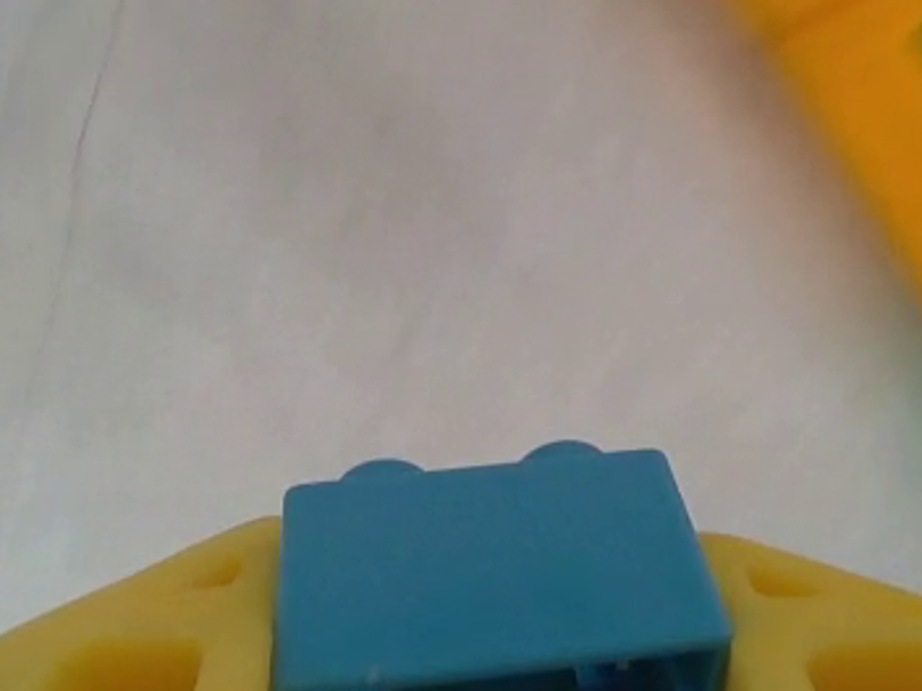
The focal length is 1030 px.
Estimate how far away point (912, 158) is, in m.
0.231
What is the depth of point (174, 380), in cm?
19.3
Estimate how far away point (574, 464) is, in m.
0.078
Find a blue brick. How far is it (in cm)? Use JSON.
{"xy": [519, 616], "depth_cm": 6.7}
